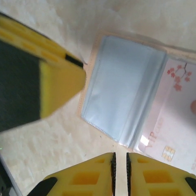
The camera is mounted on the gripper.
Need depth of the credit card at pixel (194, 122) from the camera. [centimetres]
12.3 cm
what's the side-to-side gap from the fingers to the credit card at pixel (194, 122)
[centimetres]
right by 5.6 cm
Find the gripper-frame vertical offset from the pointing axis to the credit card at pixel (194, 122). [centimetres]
up by 0.3 cm
